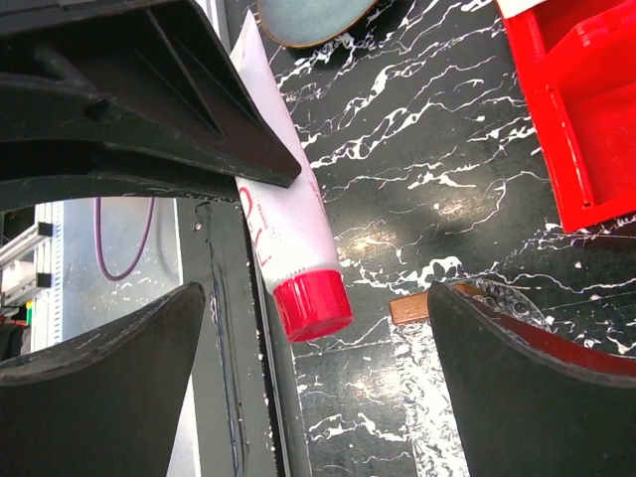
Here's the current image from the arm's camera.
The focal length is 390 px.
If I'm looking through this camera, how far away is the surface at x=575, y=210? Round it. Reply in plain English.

Roughly 0.28 m.

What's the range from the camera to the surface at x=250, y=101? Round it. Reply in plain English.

Looks like 0.16 m.

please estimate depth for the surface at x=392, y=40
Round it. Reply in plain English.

Somewhere near 0.43 m.

